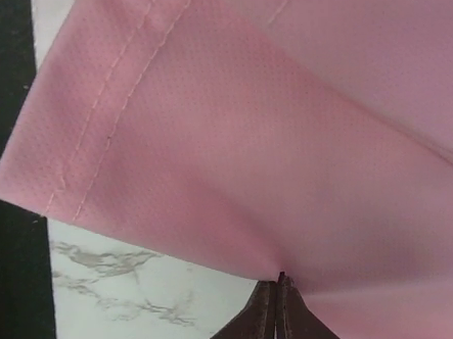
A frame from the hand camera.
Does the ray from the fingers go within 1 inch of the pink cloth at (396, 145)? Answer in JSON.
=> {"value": false}
